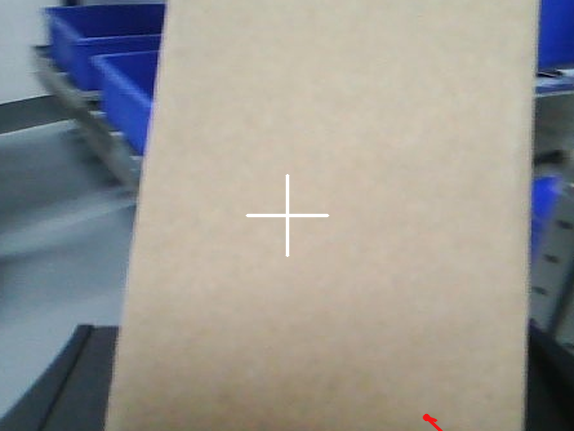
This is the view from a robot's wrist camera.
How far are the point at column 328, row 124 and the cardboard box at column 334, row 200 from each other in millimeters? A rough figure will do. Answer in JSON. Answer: {"result_mm": 10}
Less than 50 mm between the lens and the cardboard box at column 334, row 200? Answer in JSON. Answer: {"result": false}
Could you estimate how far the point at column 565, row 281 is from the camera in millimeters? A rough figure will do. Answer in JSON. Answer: {"result_mm": 703}
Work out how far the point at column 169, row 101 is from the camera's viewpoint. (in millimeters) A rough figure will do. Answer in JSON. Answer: {"result_mm": 82}
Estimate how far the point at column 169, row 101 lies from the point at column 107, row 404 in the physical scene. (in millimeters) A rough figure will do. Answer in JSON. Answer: {"result_mm": 38}
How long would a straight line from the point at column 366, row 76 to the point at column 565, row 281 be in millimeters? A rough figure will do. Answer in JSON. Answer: {"result_mm": 694}
